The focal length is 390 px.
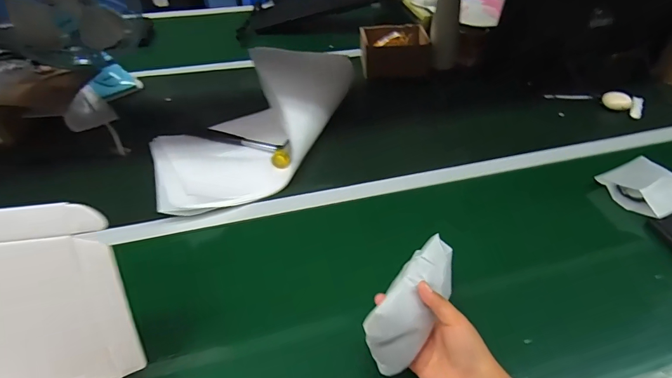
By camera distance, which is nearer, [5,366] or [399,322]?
[399,322]

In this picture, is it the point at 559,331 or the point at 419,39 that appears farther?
the point at 419,39

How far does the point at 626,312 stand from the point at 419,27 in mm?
743

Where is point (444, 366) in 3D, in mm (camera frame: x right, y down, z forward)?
(108, 175, 384)

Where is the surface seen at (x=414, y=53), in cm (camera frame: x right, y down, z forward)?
(19.2, -32.7, 91.9)

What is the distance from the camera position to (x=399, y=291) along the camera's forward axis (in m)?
0.399

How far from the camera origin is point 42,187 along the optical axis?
0.737m

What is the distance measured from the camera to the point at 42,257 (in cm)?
60.5

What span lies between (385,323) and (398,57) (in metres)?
0.717

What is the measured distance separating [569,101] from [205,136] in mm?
768

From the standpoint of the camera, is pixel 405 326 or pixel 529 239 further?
pixel 529 239

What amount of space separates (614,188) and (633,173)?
0.167 feet

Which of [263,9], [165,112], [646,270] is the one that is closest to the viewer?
[646,270]

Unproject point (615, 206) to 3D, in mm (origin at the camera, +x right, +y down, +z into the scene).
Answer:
(460, 28, 602)

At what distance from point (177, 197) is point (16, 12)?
47.0cm

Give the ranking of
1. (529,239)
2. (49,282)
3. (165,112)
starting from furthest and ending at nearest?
1. (165,112)
2. (529,239)
3. (49,282)

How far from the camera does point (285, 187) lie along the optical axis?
0.660m

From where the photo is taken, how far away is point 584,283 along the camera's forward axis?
624 millimetres

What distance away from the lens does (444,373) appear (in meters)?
0.382

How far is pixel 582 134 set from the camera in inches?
32.64

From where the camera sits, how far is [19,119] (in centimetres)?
76.5

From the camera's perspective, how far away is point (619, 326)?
575mm

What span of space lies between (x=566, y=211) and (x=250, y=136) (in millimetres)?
588
